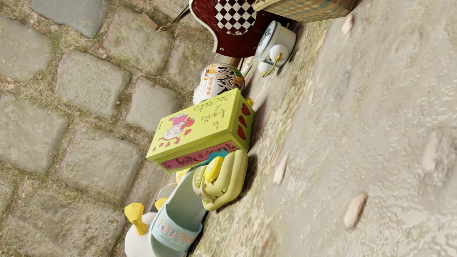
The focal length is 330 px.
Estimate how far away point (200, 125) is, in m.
0.654
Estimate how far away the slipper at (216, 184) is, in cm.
61.9
